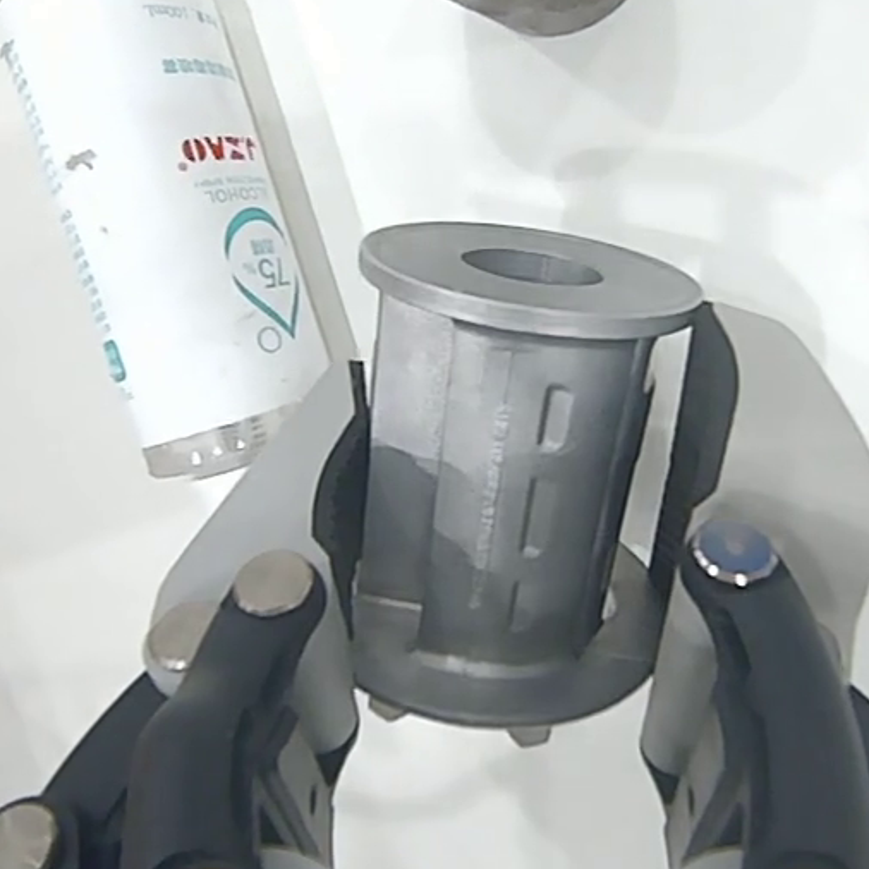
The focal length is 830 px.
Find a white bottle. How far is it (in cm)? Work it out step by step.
Pixel: (112, 30)
Edges: (66, 229), (265, 162)
Apparent size = sqrt((265 - 66)**2 + (229 - 162)**2) = 210 px
Physical size ~ 3.6 cm
Distance from the camera = focal length * physical size / apparent size = 830 * 3.6 / 210 = 14.2 cm
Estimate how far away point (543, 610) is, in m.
0.102
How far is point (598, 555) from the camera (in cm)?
10.4
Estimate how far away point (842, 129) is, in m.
0.132
